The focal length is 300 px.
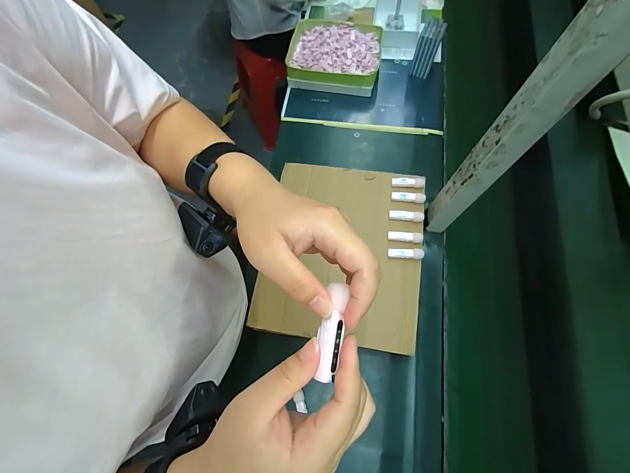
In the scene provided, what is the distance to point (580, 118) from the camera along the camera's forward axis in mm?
692

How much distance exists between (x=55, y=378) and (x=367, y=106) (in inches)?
31.19

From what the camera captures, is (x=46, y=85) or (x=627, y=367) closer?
(x=46, y=85)

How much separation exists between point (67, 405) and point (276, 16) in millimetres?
1244

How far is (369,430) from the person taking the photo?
0.528 metres

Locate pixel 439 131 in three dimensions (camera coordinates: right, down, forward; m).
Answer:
(0.304, -0.255, 0.725)

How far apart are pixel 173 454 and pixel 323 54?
0.840m

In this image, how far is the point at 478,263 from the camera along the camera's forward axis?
72.1 cm

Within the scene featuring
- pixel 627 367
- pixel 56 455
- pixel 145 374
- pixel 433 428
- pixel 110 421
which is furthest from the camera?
pixel 627 367

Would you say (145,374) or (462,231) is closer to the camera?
(145,374)

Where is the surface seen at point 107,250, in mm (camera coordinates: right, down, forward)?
(-138, 9, 200)

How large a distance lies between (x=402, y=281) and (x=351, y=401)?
0.398 metres

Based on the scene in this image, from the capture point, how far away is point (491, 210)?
0.696 metres

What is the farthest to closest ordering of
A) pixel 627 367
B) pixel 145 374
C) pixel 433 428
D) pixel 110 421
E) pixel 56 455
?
pixel 627 367, pixel 433 428, pixel 145 374, pixel 110 421, pixel 56 455

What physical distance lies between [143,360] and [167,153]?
193mm

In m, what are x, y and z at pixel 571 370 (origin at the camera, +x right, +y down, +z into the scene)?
(0.573, 0.298, 0.665)

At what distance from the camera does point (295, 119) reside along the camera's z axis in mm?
779

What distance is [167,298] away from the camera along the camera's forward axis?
0.810ft

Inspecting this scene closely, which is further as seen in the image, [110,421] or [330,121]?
[330,121]

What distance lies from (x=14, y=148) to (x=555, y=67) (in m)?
0.422

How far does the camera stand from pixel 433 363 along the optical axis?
56.2 centimetres

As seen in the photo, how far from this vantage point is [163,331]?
0.241 meters

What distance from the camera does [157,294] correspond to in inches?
9.35
